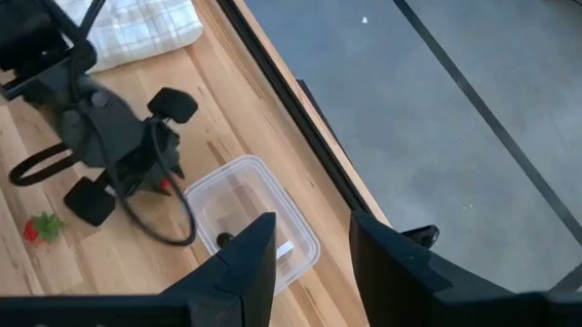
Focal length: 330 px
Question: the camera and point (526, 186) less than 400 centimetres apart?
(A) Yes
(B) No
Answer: A

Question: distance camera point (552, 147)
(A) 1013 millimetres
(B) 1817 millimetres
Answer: B

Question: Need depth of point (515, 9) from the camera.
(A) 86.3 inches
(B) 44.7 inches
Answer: A

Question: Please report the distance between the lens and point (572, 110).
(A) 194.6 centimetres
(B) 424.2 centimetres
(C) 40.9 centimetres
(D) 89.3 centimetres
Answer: A

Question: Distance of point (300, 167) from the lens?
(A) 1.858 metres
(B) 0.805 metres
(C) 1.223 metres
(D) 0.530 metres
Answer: D

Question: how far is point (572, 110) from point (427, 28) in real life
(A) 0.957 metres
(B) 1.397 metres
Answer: A

